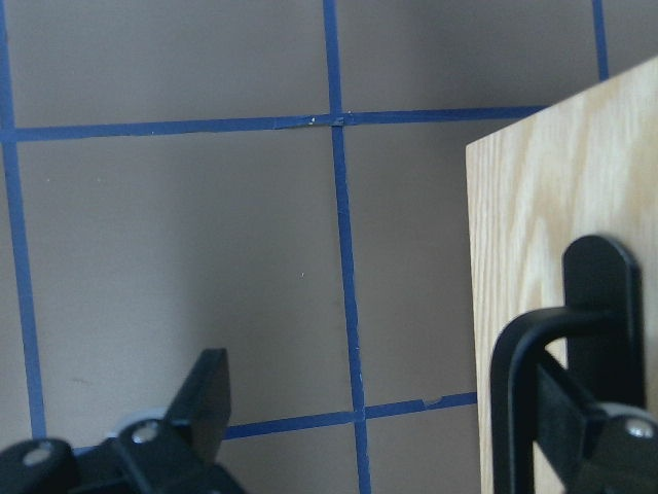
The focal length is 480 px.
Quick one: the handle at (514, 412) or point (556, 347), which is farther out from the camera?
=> It would be point (556, 347).
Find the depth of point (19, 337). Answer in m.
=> About 0.352 m from the camera.
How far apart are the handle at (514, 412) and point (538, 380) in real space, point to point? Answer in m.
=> Close to 0.015 m.
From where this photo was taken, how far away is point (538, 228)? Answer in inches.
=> Close to 8.8 in.
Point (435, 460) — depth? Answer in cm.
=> The depth is 40.1 cm.
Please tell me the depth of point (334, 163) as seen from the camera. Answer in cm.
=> Around 38.4 cm.
